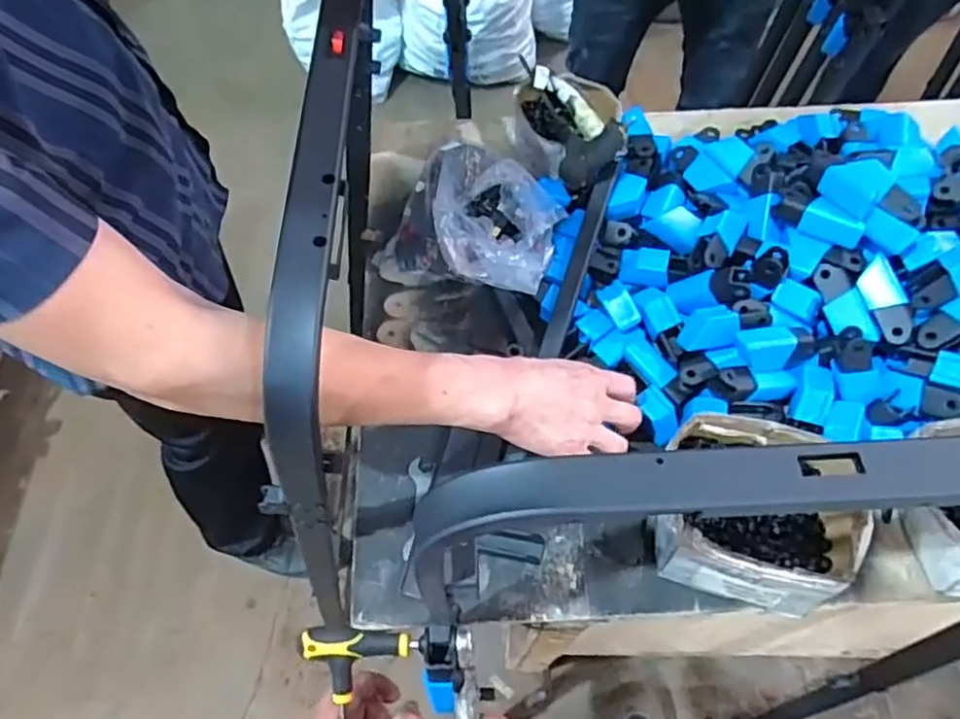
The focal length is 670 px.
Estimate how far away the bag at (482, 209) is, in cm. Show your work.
Edge pixels: (486, 146), (416, 285)
Physical span: about 17.0 cm
Span in pixels = sqrt((486 - 416)^2 + (285 - 146)^2) = 156 px
Distance from the camera = focal length * physical span / span in pixels = 670 * 17.0 / 156 = 73.0 cm
